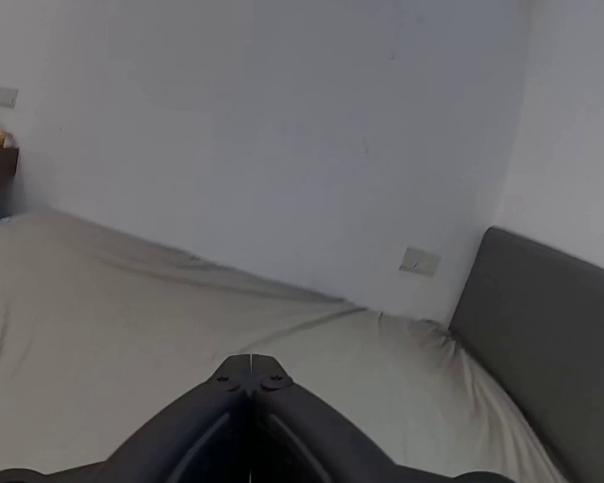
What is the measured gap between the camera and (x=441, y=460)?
659 mm

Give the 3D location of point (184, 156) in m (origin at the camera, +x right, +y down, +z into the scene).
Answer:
(-0.481, -0.353, 1.323)

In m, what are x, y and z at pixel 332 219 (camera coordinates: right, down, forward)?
(0.127, -0.088, 1.410)

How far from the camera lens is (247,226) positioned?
1.403 m

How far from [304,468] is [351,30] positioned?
58.83 inches

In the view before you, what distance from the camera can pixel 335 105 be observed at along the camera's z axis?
1.301 metres

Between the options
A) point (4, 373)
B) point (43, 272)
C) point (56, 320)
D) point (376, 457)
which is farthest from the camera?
point (43, 272)

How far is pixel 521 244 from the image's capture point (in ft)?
3.768

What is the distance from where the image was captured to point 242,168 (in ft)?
4.419

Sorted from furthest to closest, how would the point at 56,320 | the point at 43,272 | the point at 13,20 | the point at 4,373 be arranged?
the point at 13,20
the point at 43,272
the point at 56,320
the point at 4,373

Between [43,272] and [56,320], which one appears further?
[43,272]

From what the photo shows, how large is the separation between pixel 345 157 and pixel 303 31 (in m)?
0.554

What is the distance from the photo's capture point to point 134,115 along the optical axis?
127.0 cm

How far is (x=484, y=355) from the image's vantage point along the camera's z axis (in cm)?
117.5

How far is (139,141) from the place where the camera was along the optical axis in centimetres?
129.8

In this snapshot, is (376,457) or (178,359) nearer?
(376,457)

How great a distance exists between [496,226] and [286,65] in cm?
114.0

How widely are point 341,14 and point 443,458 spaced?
1548 mm

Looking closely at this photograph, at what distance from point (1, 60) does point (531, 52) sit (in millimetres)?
2704

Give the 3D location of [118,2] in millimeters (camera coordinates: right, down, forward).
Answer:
(-806, -1089, 1133)

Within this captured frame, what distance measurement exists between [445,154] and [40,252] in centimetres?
162.3

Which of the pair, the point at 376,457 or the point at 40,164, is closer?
the point at 376,457

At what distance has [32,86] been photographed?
1196 millimetres
